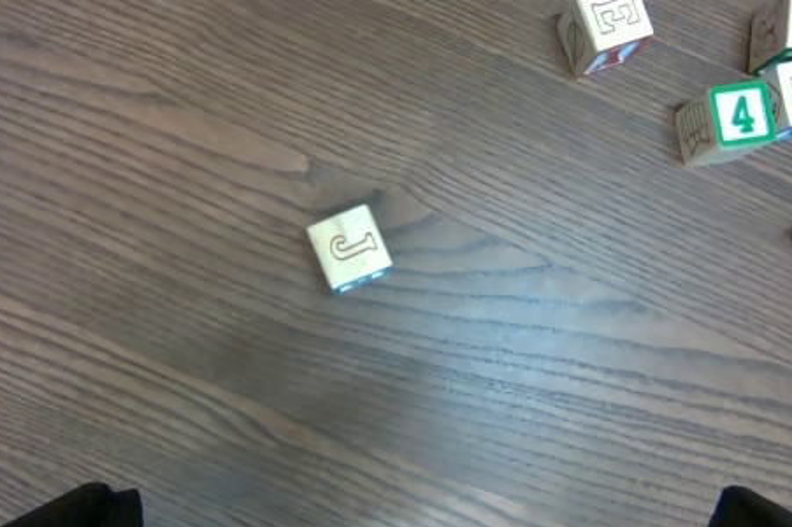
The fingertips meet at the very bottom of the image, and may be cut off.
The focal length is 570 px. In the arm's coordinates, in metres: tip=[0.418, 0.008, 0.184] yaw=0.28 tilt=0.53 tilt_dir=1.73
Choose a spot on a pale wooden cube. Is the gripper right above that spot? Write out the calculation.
Pale wooden cube: pixel (348, 243)
Where the gripper would land: (372, 410)
Gap right in the image ≈ -0.013 m
Gap up in the image ≈ 0.077 m
Image right, in the arm's axes = (cos(yaw), sin(yaw)) = (cos(0.28), sin(0.28)) = (0.961, 0.276)
Image up, in the arm's axes = (-sin(yaw), cos(yaw)) = (-0.276, 0.961)
Move = gap right × image right + gap up × image up = -0.013 × (0.961, 0.276) + 0.077 × (-0.276, 0.961) = (-0.034, 0.070) m
New position = tip + move = (0.418, 0.008) + (-0.034, 0.070) = (0.384, 0.078) m
Distance to move = √((-0.034)² + 0.070²) = 0.078 m
Lined up (within 0.02 m)? 0.078 ≥ 0.02, so no
